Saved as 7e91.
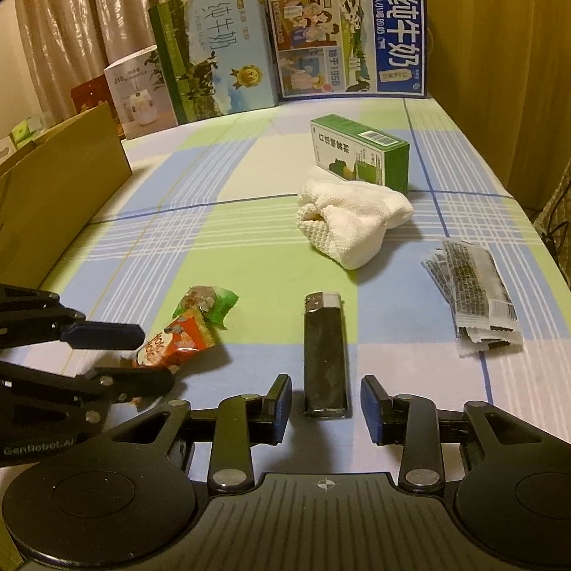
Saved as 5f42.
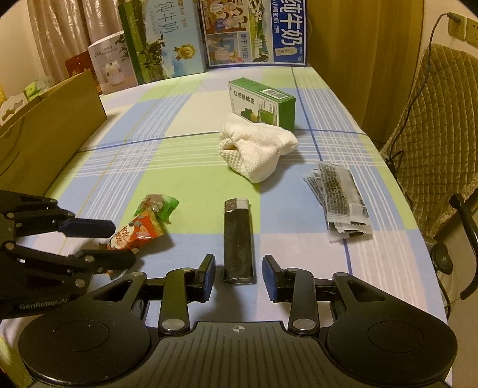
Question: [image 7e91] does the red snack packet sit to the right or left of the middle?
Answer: left

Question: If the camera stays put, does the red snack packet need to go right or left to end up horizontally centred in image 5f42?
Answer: right

